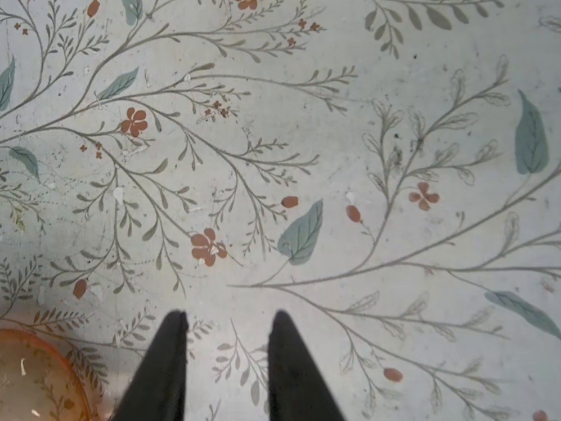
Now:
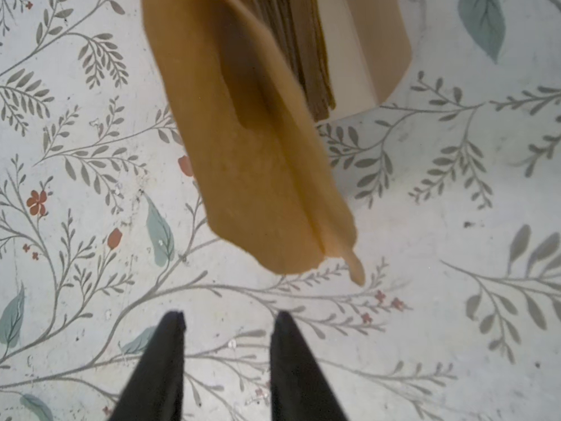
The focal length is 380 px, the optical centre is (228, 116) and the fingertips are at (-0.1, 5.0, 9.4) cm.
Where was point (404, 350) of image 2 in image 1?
[319, 61]
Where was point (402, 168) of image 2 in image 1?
out of view
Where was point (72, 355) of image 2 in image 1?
[55, 108]
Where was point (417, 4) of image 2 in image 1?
out of view
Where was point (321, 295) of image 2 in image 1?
[258, 29]
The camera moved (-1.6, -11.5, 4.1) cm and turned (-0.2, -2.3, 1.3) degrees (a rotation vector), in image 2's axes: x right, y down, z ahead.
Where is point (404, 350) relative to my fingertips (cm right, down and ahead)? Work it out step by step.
In image 1: (319, 61)
Lens distortion: small
With the camera's turn undone = (319, 61) rotated by (0.2, 2.3, -1.3) degrees = (334, 57)
Parallax in y = 57 - 350 = -293 px
Pixels from centre = 57 - 116 = -59 px
Depth = (focal length * move down - pixels from centre * move ahead) / parallax = (380 * (-11.5) - (-59) * 4.1) / (-293) = (-4370 - (-241.9)) / (-293) = -4128.1 / (-293) = 14.1 cm
Right of the camera ≈ 6.6 cm
Down from the camera ≈ 8.2 cm
Offset = (right, down, depth) - fingertips = (6.6, 8.2, 14.1) - (-0.1, 5.0, 9.4) = (6.7, 3.2, 4.7) cm
Between the fingers? no
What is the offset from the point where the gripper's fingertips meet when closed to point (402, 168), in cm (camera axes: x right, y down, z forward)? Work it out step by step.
In image 1: out of view, so can't triangulate
Depth ≈ 15.2 cm
Right of the camera = (x - centre x) * depth / focal length = (402 - 228) * 15.2 / 380 = 7.0 cm
Down from the camera = (y - centre y) * depth / focal length = (168 - 116) * 15.2 / 380 = 2.1 cm
Offset = (right, down, depth) - fingertips = (7.0, 2.1, 15.2) - (-0.1, 5.0, 9.4) = (7.1, -2.9, 5.8) cm
Between the fingers? no
